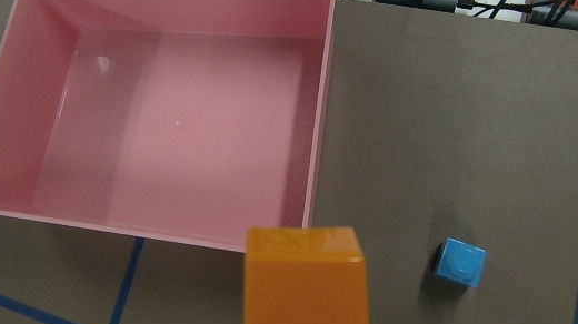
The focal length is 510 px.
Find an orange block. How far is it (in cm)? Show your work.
Pixel: (306, 310)
Edge pixels: (245, 306), (367, 306)
Span in pixels = 367 - 245 = 122 px
Physical span ≈ 3.2 cm
Depth = focal length × physical span / span in pixels = 510 × 3.2 / 122 = 13.4 cm
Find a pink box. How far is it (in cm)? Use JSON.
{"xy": [152, 107], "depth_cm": 55.9}
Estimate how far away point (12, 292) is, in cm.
53.0
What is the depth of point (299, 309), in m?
0.14
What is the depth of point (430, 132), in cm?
49.0
